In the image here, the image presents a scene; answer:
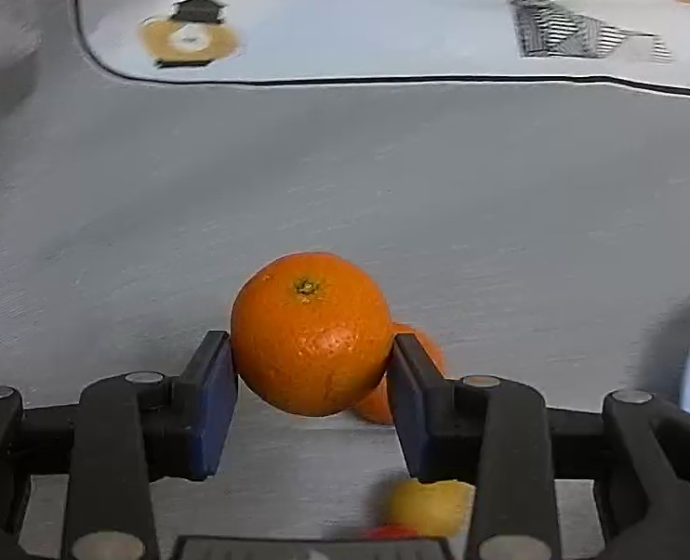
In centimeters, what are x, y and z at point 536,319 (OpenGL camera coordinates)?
(8.4, -1.9, -29.7)

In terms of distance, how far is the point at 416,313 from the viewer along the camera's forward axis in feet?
0.962

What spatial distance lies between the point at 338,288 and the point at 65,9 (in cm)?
24.1

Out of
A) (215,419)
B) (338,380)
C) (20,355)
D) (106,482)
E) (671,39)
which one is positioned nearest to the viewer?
(106,482)

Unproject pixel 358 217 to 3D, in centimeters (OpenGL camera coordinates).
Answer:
(0.6, 2.9, -31.8)

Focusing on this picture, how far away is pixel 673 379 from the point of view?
0.282 metres

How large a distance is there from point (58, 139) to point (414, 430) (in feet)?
0.868

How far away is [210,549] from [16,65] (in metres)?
0.252

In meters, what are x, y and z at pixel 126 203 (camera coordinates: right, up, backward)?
(-0.099, 0.033, -0.302)

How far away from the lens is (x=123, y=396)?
3.82 inches

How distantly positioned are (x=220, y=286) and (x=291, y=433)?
0.071 meters

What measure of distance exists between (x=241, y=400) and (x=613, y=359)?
15.9 cm

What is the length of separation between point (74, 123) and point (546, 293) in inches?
9.52

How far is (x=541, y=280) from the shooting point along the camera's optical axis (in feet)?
1.013

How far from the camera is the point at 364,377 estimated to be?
0.467 feet

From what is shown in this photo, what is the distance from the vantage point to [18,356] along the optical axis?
0.245 m

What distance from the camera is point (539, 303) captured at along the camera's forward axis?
0.302 metres

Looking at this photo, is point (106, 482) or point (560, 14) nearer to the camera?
point (106, 482)

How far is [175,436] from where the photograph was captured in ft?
0.328

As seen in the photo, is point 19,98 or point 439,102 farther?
point 439,102

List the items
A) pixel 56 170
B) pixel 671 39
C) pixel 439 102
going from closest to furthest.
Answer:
pixel 56 170 → pixel 439 102 → pixel 671 39

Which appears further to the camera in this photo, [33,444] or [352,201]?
[352,201]

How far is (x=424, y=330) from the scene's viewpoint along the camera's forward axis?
0.289 metres
